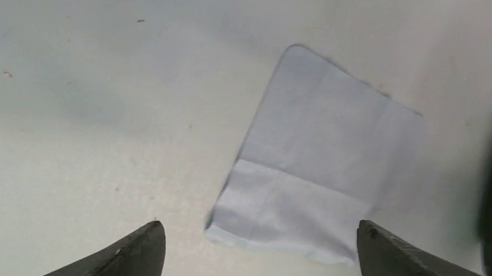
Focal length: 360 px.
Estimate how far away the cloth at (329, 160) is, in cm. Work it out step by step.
Real size ≈ 12.8 cm
Opposite edges: (289, 250), (365, 84)
Size in the image = sqrt((365 - 289)^2 + (250 - 84)^2) = 183 px
Depth = focal length * real size / size in the image = 360 * 12.8 / 183 = 25.2 cm
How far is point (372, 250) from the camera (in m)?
0.13
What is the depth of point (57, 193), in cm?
18.0
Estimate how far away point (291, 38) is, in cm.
19.5
